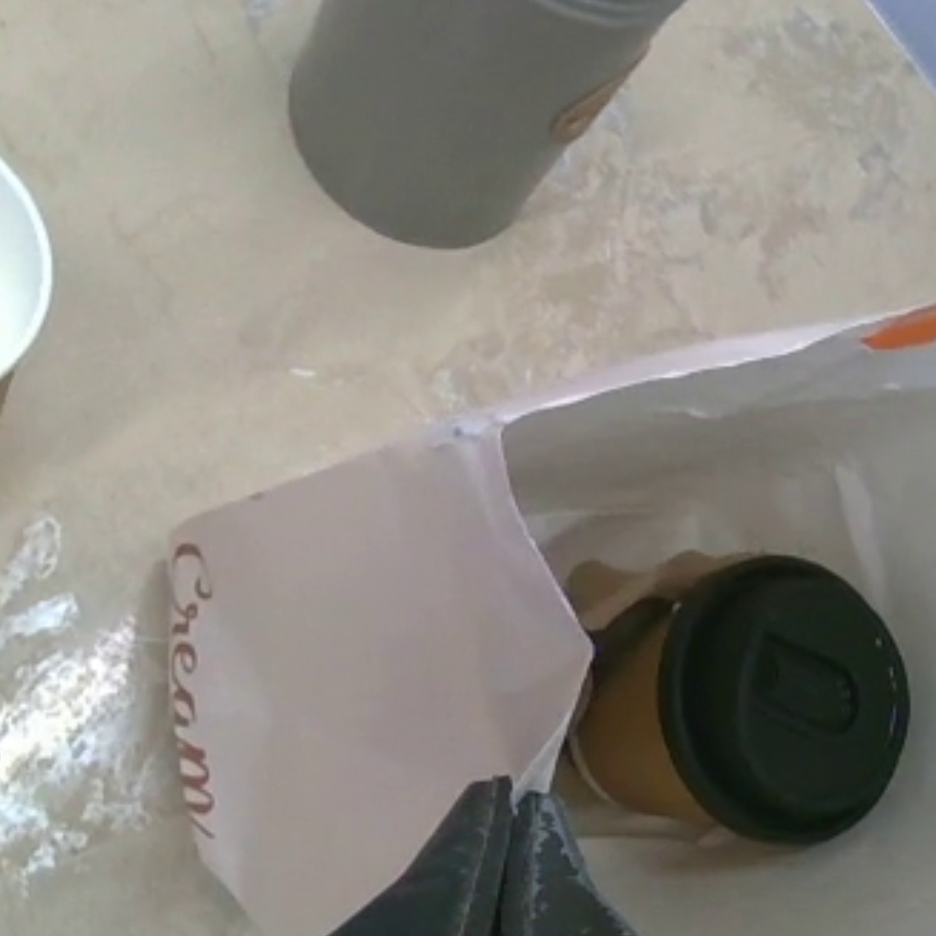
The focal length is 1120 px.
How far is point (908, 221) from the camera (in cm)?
59.5
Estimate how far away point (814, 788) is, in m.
0.31
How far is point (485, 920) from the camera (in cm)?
9.5
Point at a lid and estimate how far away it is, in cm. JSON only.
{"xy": [780, 679], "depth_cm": 30.9}
